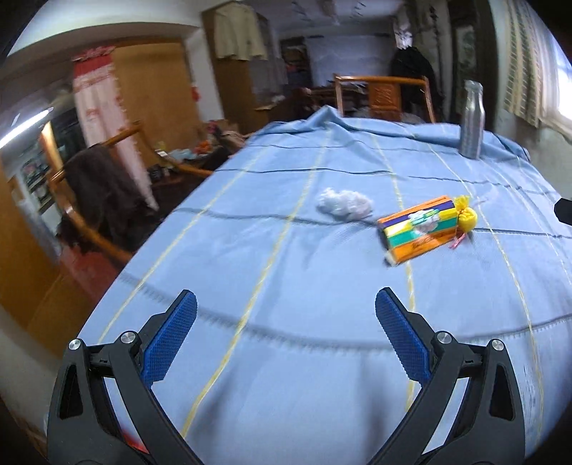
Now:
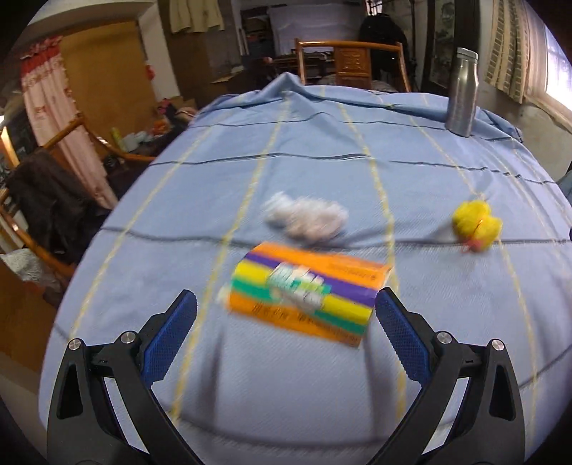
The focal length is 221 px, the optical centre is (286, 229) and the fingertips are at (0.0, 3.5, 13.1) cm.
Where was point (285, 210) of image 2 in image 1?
[332, 197]
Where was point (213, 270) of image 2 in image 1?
[280, 235]
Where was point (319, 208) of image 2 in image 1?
[355, 194]
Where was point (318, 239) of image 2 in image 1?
[354, 216]
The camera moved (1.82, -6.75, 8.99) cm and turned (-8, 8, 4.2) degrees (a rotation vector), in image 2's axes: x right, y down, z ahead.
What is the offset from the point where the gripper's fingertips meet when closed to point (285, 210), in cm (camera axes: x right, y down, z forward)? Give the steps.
Same point in image 1: (332, 197)
Lens distortion: small
With the camera's turn undone = (332, 197) rotated by (8, -8, -4.2) degrees = (298, 163)
Shift in y = 163 - 210 = -47 px
Pixels from centre = 163 - 229 = -66 px
Depth = (focal length × move down - pixels from centre × move ahead) / shift = (221 × (-6.75) - (-66) × 8.99) / (-47) = (-1491.75 - (-593.34)) / (-47) = -898.41 / (-47) = 19.1 cm
Right of the camera = (x - centre x) × depth / focal length = (285 - 286) × 19.1 / 221 = -0.1 cm
Down from the camera = (y - centre y) × depth / focal length = (210 - 229) × 19.1 / 221 = -1.6 cm
Offset = (right, down, depth) - fingertips = (-0.1, -1.6, 19.1) - (0.0, 3.5, 13.1) = (-0.1, -5.1, 6.0) cm
Between the fingers? no
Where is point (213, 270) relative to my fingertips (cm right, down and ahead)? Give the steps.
Same point in image 1: (280, 235)
Lens distortion: small
With the camera's turn undone = (280, 235) rotated by (8, -8, -4.2) degrees = (248, 205)
Shift in y = 205 - 270 = -65 px
Pixels from centre = 205 - 229 = -24 px
Depth = (focal length × move down - pixels from centre × move ahead) / shift = (221 × (-6.75) - (-24) × 8.99) / (-65) = (-1491.75 - (-215.76)) / (-65) = -1275.99 / (-65) = 19.6 cm
Right of the camera ≈ -6.7 cm
Down from the camera ≈ 3.9 cm
Offset = (right, down, depth) - fingertips = (-6.7, 3.9, 19.6) - (0.0, 3.5, 13.1) = (-6.7, 0.4, 6.5) cm
Between the fingers? no
